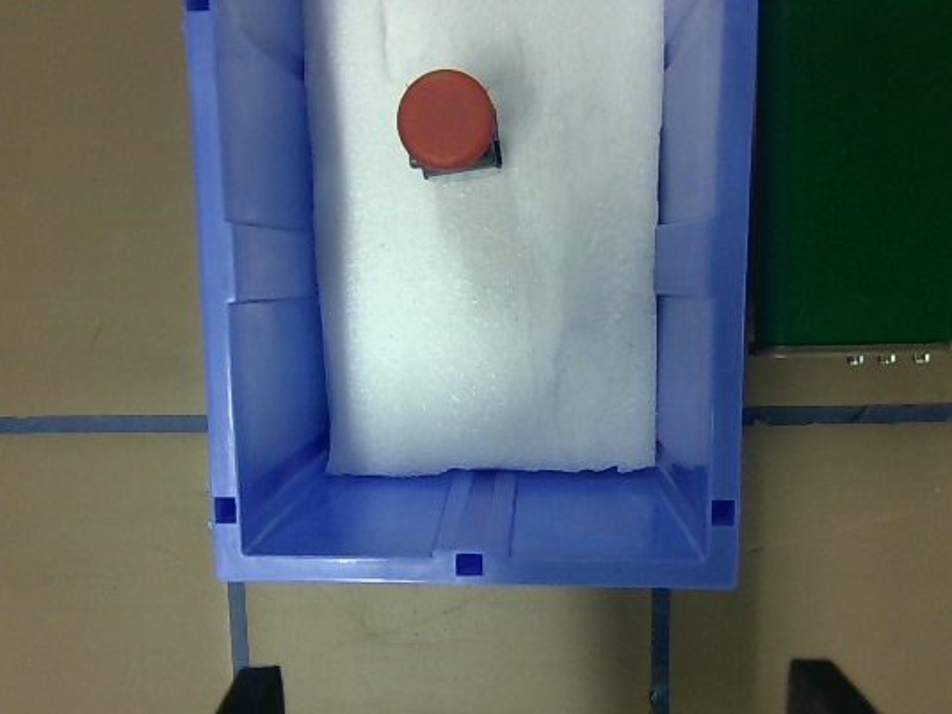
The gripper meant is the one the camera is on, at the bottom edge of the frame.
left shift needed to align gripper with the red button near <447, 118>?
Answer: Yes.
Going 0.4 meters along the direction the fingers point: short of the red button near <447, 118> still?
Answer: No.
